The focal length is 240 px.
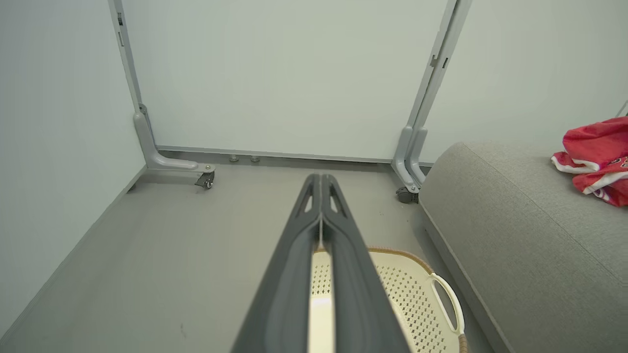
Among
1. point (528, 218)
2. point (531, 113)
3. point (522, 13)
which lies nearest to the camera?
point (528, 218)

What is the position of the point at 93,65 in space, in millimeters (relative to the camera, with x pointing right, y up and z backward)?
(-496, 231, -516)

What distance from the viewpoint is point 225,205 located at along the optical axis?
0.786m

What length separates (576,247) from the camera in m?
0.354

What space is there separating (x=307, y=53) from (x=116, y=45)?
0.514 metres

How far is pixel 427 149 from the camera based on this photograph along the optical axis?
101.8 cm

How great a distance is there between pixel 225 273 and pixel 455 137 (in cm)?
98.2

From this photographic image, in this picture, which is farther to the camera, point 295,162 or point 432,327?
point 295,162

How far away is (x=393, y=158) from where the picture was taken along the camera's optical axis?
1.024 m

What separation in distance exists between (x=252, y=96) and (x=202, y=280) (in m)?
0.577

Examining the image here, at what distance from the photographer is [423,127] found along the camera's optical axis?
0.952 metres

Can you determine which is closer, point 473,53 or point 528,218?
point 528,218

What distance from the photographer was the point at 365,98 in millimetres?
871

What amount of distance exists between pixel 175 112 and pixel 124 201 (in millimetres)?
331

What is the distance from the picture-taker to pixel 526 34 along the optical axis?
796 millimetres

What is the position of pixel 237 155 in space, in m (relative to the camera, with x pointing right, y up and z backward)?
(-0.320, 0.055, -1.001)

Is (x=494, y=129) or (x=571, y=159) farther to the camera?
(x=494, y=129)

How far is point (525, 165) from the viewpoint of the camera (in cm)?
51.2

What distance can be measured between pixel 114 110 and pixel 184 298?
498 millimetres

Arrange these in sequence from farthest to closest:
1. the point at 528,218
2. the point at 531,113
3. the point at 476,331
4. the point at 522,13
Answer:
the point at 531,113 > the point at 522,13 > the point at 476,331 > the point at 528,218

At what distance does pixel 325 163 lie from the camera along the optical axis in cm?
108.0

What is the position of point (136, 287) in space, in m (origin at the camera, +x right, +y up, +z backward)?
(-0.408, -0.272, -0.535)

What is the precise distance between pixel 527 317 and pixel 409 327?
0.219 metres
